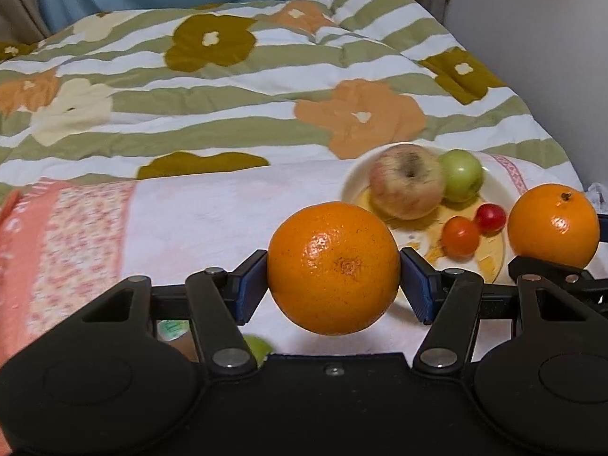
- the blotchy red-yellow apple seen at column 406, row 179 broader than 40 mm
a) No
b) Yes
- b)
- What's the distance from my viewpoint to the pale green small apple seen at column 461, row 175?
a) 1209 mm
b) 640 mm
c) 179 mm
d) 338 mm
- d)
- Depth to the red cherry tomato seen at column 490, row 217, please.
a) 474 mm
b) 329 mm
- b)
